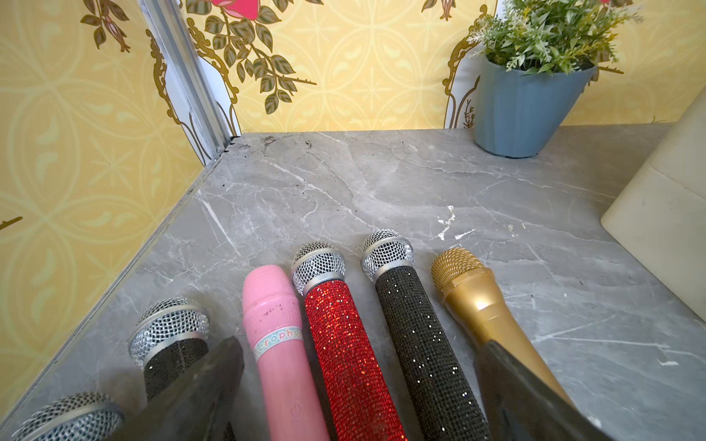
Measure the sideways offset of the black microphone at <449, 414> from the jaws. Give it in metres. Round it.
0.06 m right
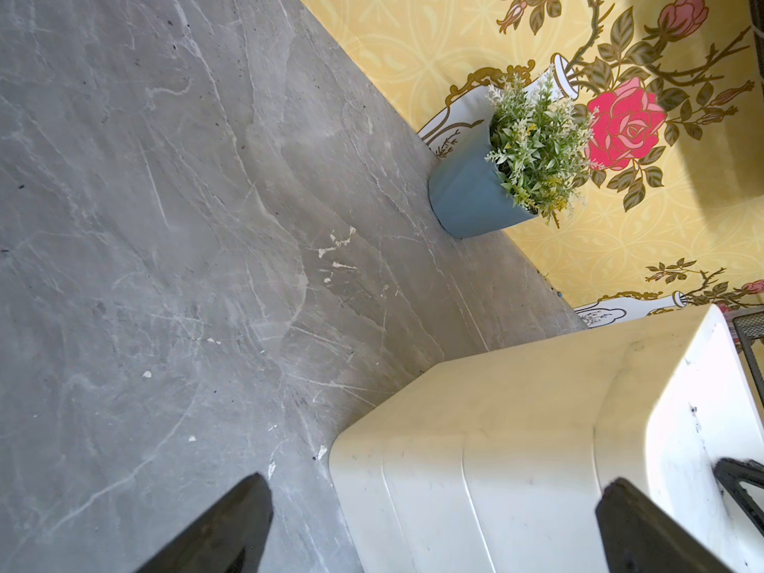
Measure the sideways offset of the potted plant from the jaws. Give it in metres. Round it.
0.10 m right
